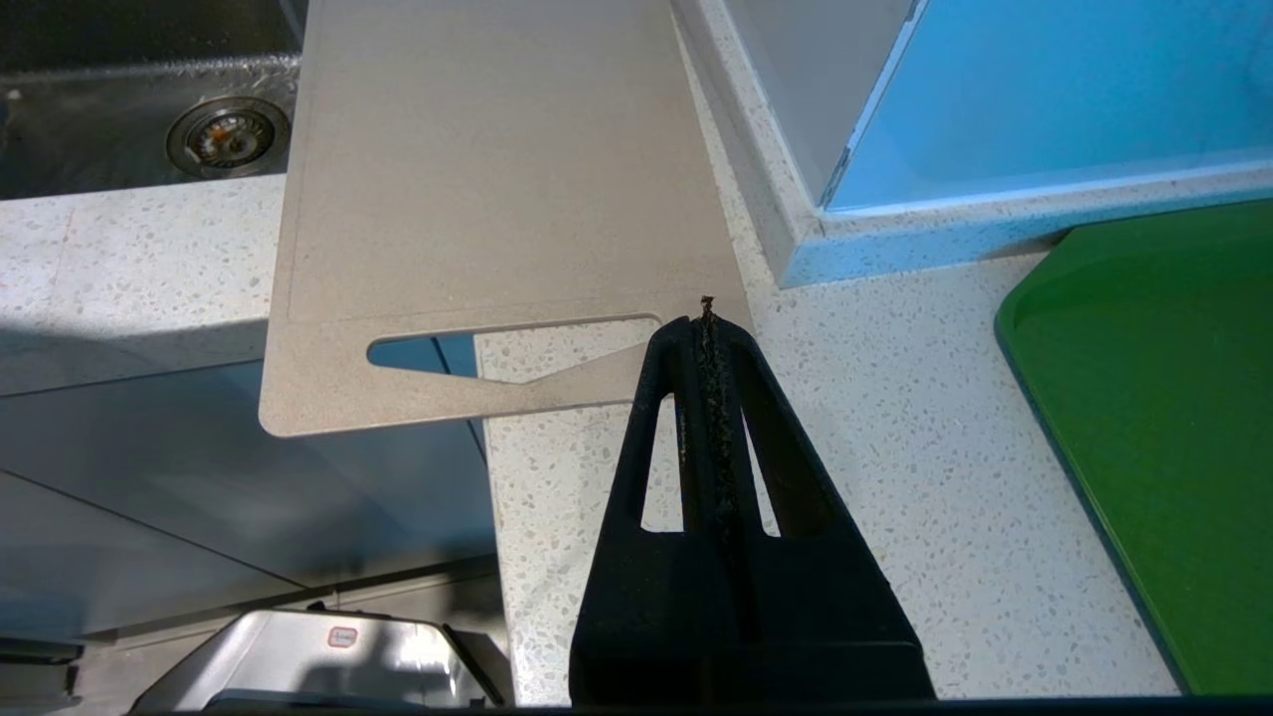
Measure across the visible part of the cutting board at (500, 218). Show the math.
Physical span: about 23.6 cm
Endpoints: (281, 218), (725, 218)
Span in pixels = 725 - 281 = 444 px
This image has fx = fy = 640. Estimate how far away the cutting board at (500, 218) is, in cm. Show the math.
Distance = focal length * physical span / span in pixels = 640 * 23.6 / 444 = 34.0 cm
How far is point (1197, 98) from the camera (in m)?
0.287
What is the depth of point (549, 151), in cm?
36.6
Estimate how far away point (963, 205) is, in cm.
32.3
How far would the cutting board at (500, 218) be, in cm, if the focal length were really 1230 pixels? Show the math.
Distance = focal length * physical span / span in pixels = 1230 * 23.6 / 444 = 65.4 cm
